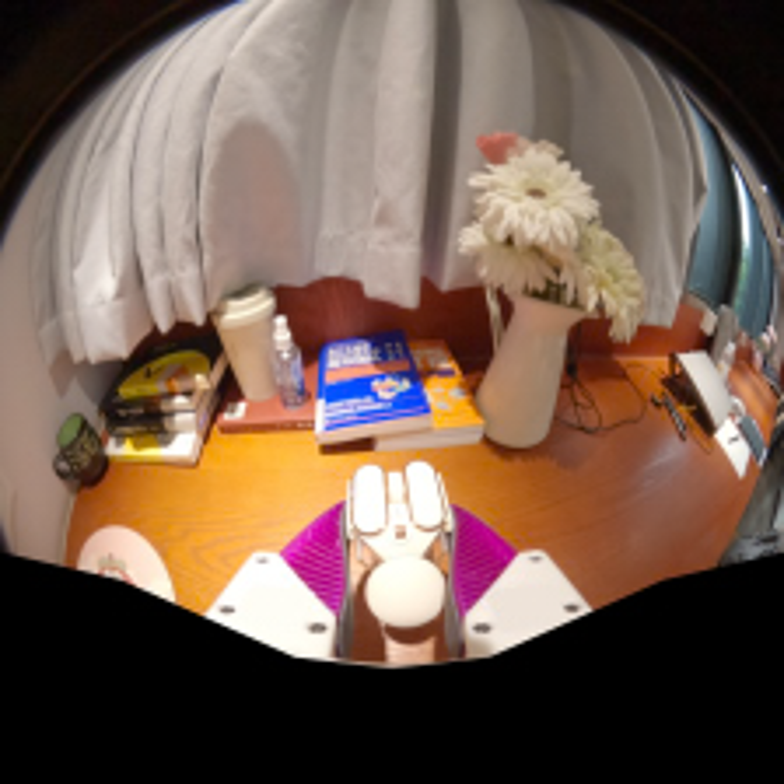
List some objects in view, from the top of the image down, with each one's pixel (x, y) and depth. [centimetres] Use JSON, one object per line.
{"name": "white flower", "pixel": [533, 197], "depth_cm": 19.8}
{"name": "white flower", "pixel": [516, 271], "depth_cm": 25.6}
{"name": "white flower", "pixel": [614, 281], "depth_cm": 21.6}
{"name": "clear spray bottle", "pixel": [288, 372], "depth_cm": 38.6}
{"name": "blue book", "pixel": [369, 386], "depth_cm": 42.3}
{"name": "white vase", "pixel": [516, 397], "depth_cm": 37.3}
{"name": "black cable", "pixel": [579, 397], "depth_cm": 50.6}
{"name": "red book", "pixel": [236, 414], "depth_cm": 41.1}
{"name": "orange book", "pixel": [456, 418], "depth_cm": 40.2}

